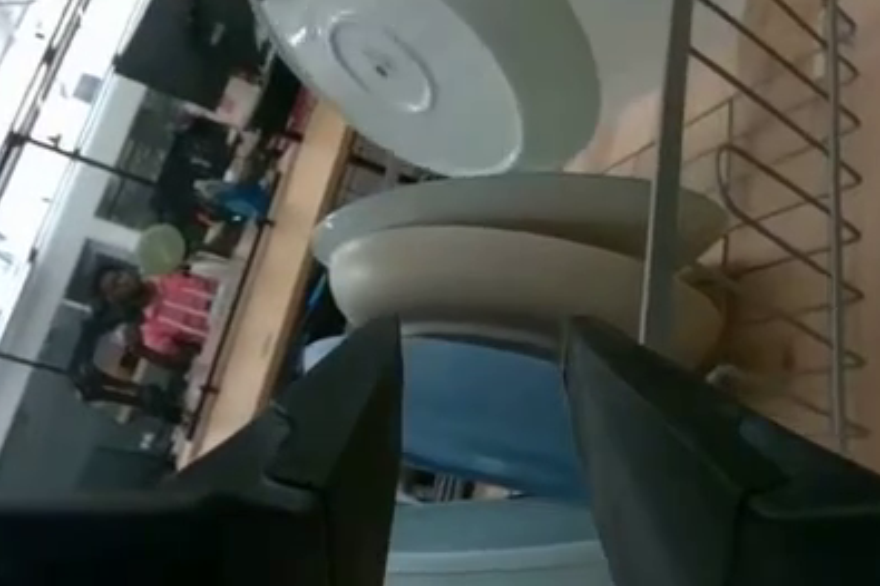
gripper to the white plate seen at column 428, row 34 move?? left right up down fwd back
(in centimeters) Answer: Left by 0.7 cm, up by 2.3 cm, forward by 23.2 cm
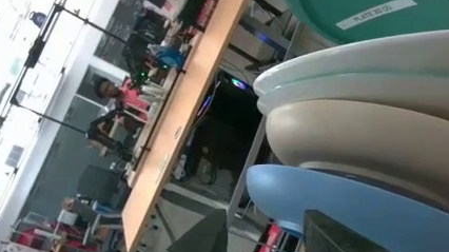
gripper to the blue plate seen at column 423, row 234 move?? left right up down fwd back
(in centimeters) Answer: Right by 9.2 cm, down by 4.4 cm, forward by 6.4 cm
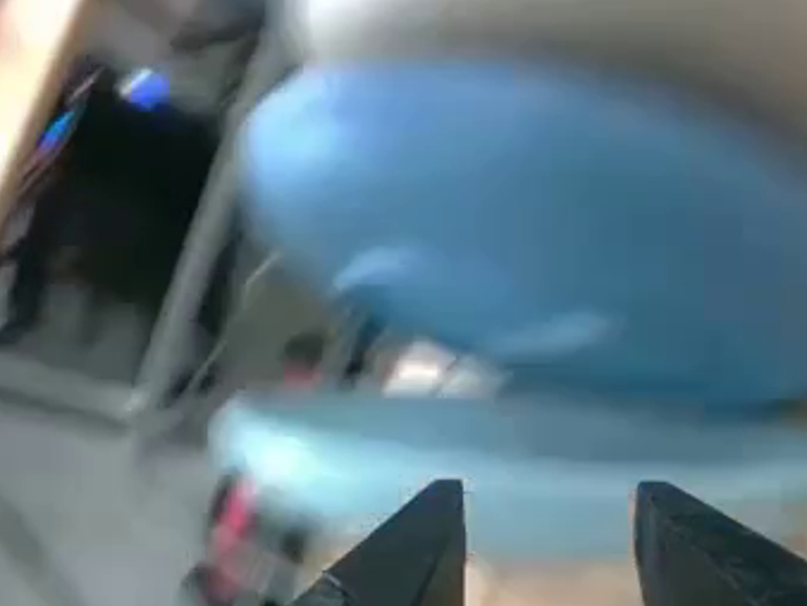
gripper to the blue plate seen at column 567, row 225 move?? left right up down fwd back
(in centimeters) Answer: Right by 0.7 cm, up by 3.0 cm, forward by 6.8 cm
